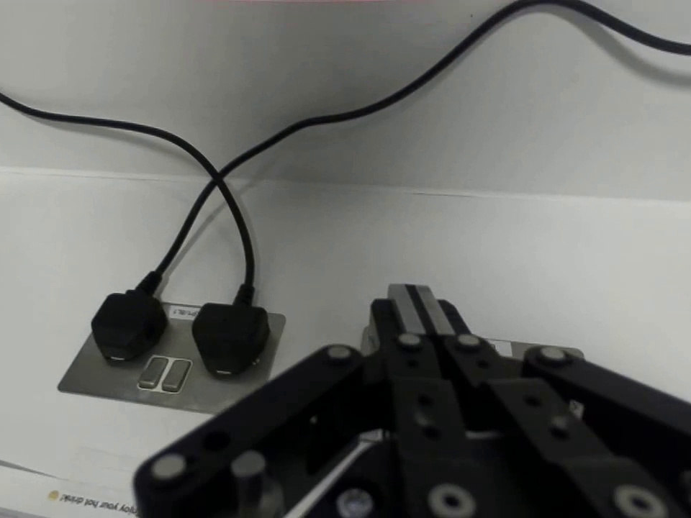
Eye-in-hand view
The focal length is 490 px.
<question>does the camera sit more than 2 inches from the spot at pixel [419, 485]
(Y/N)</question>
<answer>Y</answer>
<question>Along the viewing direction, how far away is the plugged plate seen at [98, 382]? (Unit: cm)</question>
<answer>33 centimetres</answer>
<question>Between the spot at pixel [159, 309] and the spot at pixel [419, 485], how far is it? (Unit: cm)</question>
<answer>32 centimetres</answer>
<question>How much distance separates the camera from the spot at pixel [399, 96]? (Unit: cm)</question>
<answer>40 centimetres</answer>
